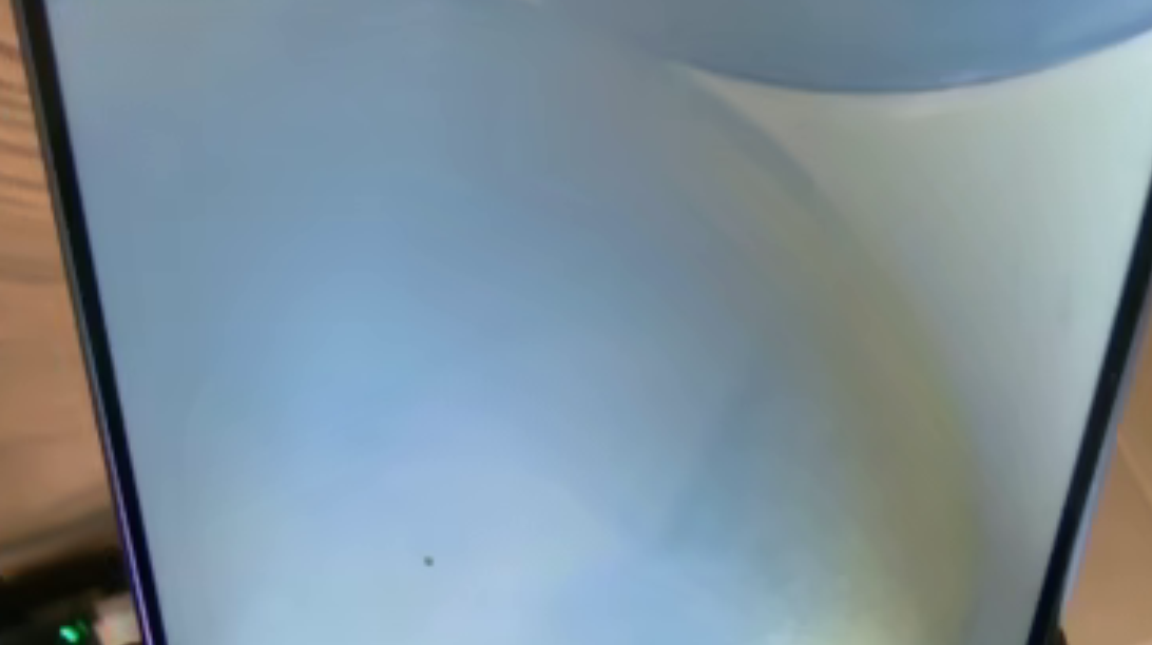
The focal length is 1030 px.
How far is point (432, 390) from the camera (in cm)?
7.5
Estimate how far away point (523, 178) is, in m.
0.069
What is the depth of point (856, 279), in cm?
7.1
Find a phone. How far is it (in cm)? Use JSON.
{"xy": [621, 93], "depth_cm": 6.7}
